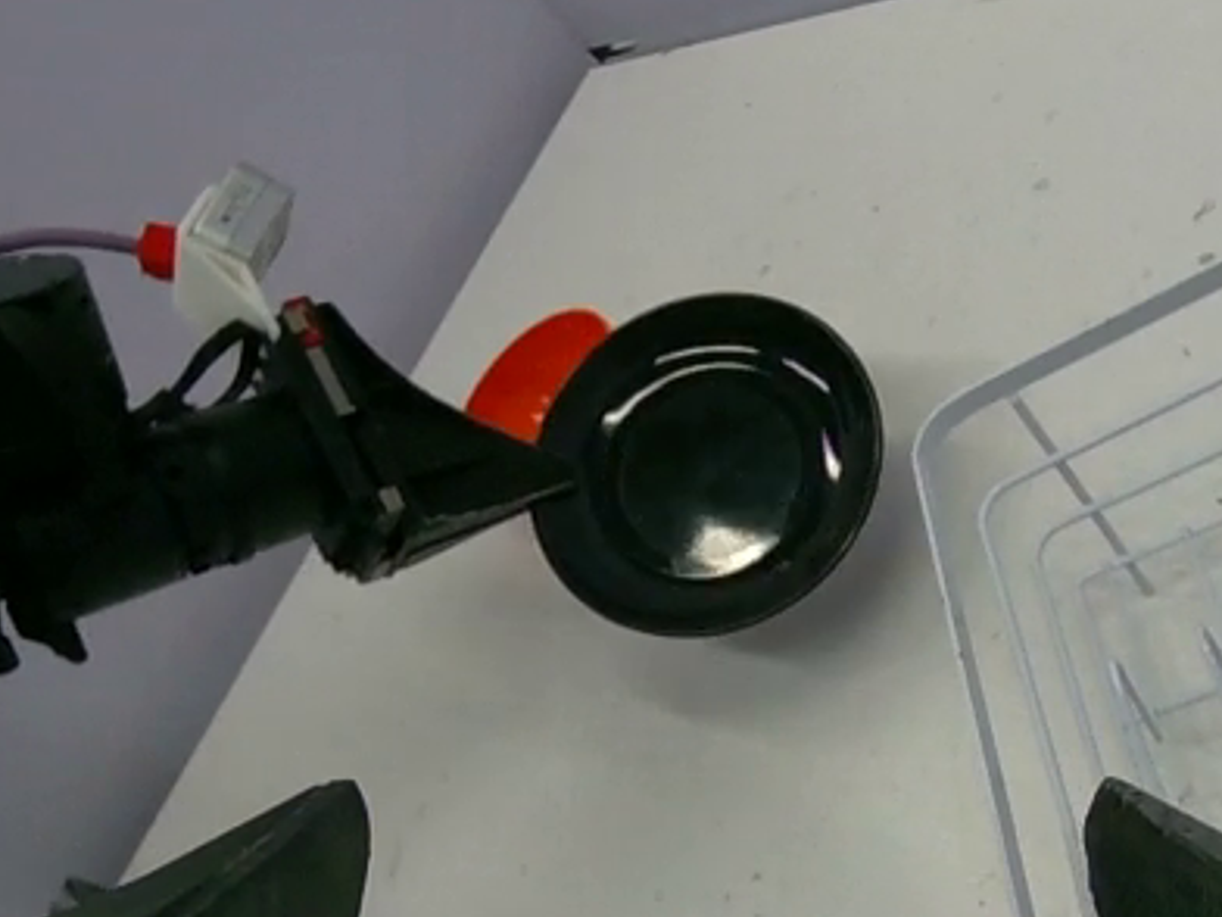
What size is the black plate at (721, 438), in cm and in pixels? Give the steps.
Physical size ≈ 14.1 cm
Edges: (707, 297), (707, 634)
Size in the image = 634 - 297 = 337 px
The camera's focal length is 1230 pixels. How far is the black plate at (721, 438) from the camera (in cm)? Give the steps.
Distance from the camera = focal length * physical size / size in the image = 1230 * 14.1 / 337 = 51.5 cm
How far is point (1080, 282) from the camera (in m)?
0.533
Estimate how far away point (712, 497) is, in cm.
50.7
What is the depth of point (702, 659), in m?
0.564
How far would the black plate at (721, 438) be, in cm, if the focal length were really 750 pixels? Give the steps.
Distance from the camera = focal length * physical size / size in the image = 750 * 14.1 / 337 = 31.4 cm
